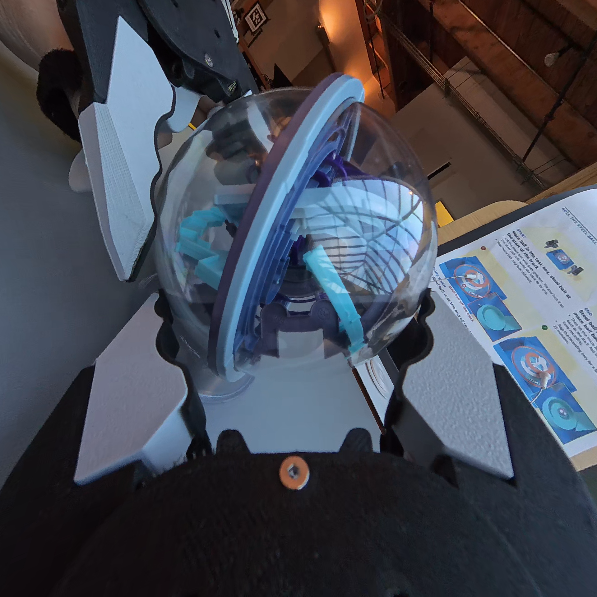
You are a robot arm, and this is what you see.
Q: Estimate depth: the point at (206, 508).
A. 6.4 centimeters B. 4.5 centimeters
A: B.
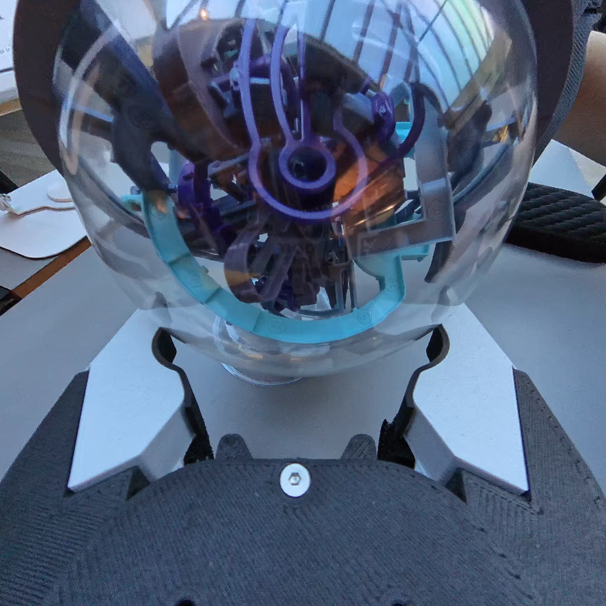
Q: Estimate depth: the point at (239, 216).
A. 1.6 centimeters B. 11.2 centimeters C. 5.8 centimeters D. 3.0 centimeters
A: C.
